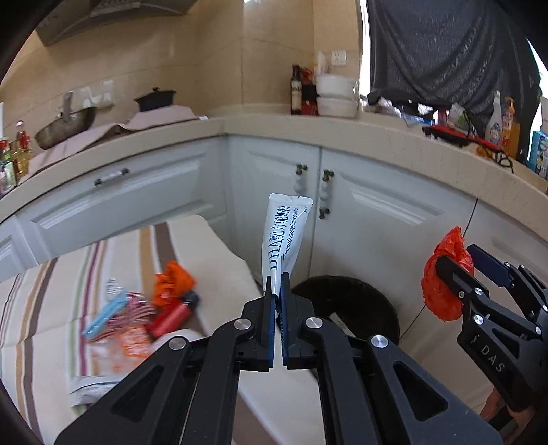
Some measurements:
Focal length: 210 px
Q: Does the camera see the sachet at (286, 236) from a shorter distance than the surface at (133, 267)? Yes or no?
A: Yes.
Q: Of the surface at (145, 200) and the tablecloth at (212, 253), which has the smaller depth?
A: tablecloth at (212, 253)
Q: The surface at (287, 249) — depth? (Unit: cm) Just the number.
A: 13.6
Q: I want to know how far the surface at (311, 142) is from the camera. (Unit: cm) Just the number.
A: 41.9
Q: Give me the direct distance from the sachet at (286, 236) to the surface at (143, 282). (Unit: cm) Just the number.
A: 22.0
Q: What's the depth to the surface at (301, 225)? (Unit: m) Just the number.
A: 0.160
